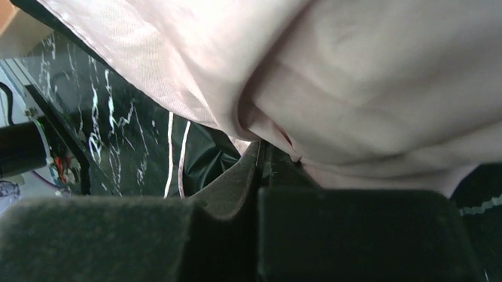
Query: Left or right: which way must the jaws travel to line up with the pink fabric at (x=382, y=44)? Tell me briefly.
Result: Easy: right.
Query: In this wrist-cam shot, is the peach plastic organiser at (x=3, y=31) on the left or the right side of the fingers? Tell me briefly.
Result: My answer: left.
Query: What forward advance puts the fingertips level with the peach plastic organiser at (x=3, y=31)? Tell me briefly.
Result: About 16cm along the axis.
